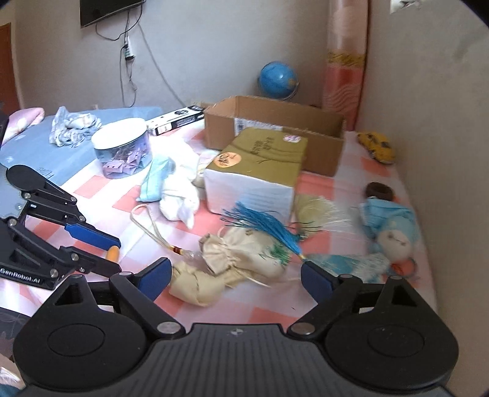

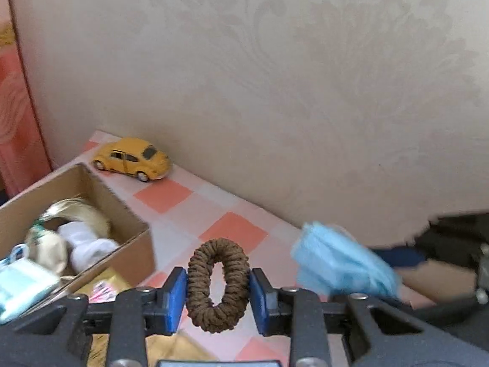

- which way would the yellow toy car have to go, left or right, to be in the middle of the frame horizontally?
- Right
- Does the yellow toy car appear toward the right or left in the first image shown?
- Right
